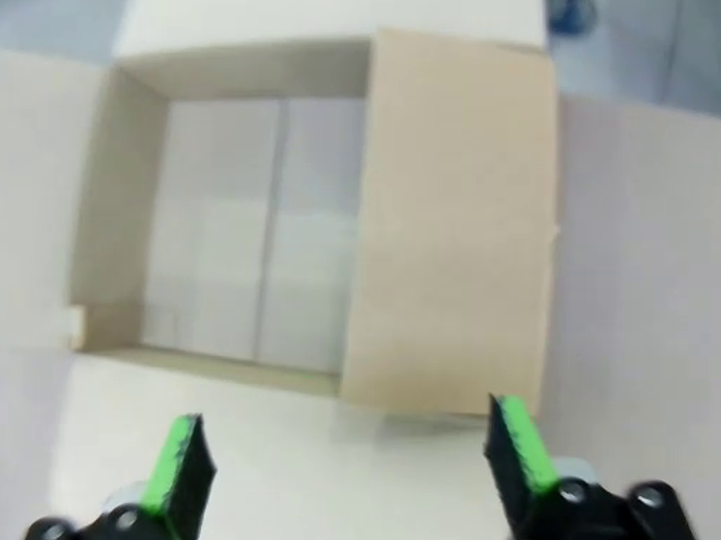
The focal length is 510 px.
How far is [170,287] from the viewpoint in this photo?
18.29 inches

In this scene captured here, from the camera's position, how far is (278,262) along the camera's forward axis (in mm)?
447

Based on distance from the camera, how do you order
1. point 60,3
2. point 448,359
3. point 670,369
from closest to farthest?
point 448,359
point 670,369
point 60,3

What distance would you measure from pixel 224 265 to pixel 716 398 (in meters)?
0.46

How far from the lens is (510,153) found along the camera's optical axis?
0.31m

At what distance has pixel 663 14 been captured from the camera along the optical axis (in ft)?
3.91

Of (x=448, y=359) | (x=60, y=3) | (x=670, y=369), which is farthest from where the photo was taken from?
(x=60, y=3)

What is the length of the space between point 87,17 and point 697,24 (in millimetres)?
2019

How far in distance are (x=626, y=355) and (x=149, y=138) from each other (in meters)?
0.47

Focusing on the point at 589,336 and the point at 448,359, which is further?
the point at 589,336

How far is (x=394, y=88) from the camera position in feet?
1.02

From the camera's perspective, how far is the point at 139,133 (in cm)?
43.4

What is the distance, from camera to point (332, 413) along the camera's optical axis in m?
0.33

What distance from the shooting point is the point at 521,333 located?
0.30 metres

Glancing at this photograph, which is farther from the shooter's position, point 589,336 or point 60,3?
point 60,3

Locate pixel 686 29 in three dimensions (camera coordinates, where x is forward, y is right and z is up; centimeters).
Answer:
(117.9, 95.4, 70.3)

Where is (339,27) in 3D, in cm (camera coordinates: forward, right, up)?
(34.2, -1.3, 17.3)

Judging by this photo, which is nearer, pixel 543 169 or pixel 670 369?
pixel 543 169

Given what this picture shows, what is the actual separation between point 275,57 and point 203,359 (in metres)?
0.26

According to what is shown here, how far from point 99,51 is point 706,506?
75.48 inches

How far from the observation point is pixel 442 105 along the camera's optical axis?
31.2 centimetres

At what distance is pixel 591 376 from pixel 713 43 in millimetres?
1369

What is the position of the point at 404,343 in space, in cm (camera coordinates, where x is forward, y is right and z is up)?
(29.8, 2.6, -4.2)
